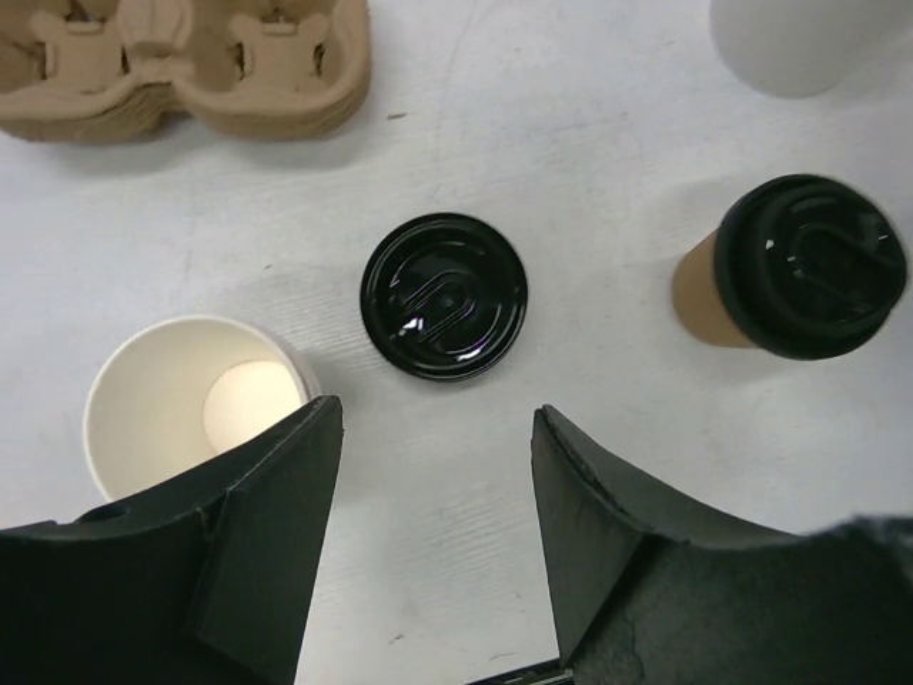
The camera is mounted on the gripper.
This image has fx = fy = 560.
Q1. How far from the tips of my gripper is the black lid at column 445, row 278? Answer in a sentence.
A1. The separation between the fingertips and the black lid at column 445, row 278 measures 16.9 cm.

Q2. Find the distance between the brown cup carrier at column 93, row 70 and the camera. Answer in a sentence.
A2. Along the camera's viewing axis, the brown cup carrier at column 93, row 70 is 31.3 cm out.

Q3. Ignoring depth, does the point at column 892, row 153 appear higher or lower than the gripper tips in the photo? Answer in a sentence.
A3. In the photo, the point at column 892, row 153 appears higher than the gripper tips.

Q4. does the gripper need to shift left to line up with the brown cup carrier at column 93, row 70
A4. yep

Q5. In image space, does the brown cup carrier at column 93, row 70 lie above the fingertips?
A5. Yep.

